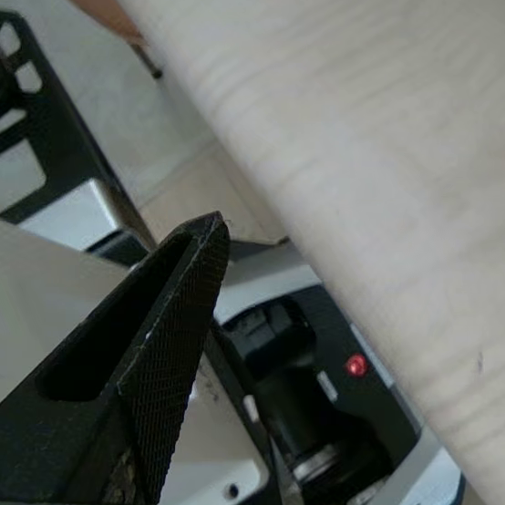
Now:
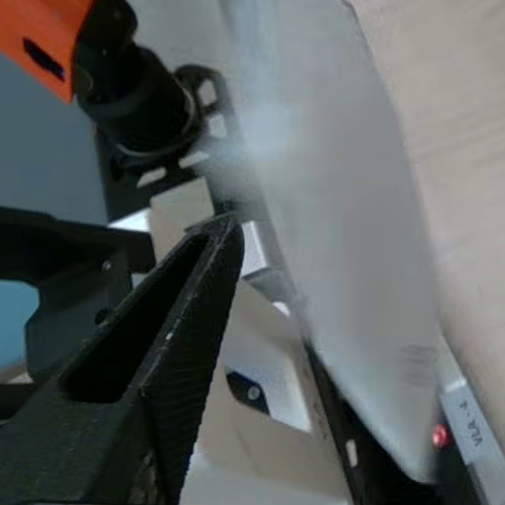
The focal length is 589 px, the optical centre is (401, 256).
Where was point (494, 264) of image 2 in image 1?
[350, 183]
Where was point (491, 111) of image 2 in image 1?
[322, 11]
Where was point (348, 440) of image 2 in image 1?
[245, 396]
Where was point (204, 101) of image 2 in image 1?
[6, 50]
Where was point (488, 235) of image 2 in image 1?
[338, 152]
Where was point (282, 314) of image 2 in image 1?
hidden
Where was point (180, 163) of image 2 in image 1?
out of view
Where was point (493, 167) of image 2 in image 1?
[333, 74]
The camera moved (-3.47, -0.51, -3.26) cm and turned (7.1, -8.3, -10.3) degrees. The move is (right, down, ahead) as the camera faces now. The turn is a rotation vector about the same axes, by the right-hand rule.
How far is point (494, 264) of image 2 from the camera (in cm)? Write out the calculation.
In image 1: (350, 183)
Lens distortion: small
Without the rotation = (350, 183) rotated by (-7.1, 8.3, 10.3) degrees = (442, 256)
Shift in x = 442 - 494 = -52 px
Pixels from centre = 442 - 401 = 41 px
Depth = (focal length * move right - pixels from centre * move ahead) / shift = (589 * (-3.47) - 41 * (-3.26)) / (-52) = (-2043.83 - (-133.66)) / (-52) = -1910.17 / (-52) = 36.7 cm
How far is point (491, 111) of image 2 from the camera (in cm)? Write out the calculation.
In image 1: (322, 11)
Lens distortion: small
Without the rotation = (322, 11) rotated by (-7.1, 8.3, 10.3) degrees = (446, 91)
Shift in x = 446 - 491 = -45 px
Pixels from centre = 446 - 401 = 45 px
Depth = (focal length * move right - pixels from centre * move ahead) / shift = (589 * (-3.47) - 45 * (-3.26)) / (-45) = (-2043.83 - (-146.7)) / (-45) = -1897.13 / (-45) = 42.2 cm
